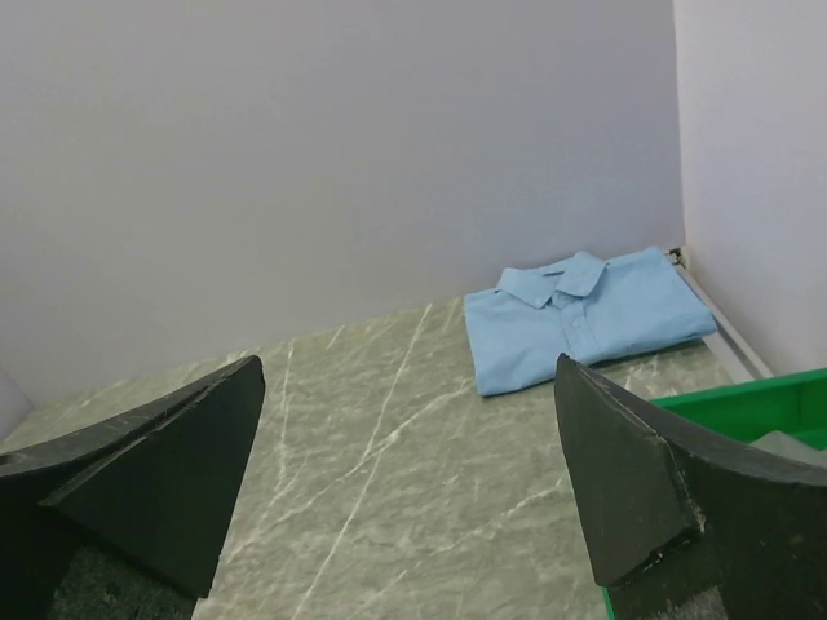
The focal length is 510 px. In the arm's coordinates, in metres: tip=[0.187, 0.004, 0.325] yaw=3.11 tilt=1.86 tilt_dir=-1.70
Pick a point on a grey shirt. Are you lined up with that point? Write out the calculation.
Grey shirt: pixel (790, 446)
Spot straight below the gripper: below the image
Error right in the image: about 0.223 m
Error up in the image: about 0.178 m
Image right, in the arm's axes = (cos(yaw), sin(yaw)) = (cos(3.11), sin(3.11)) = (-1.000, 0.032)
Image up, in the arm's axes = (-sin(yaw), cos(yaw)) = (-0.032, -1.000)
Move = error right * image right + error up * image up = 0.223 * (-1.000, 0.032) + 0.178 * (-0.032, -1.000) = (-0.229, -0.171) m
New position = tip + move = (0.187, 0.004) + (-0.229, -0.171) = (-0.042, -0.167) m
Distance to move = sqrt((-0.229)^2 + (-0.171)^2) = 0.286 m
Lined up (within 0.02 m)? 0.286 >= 0.02, so no
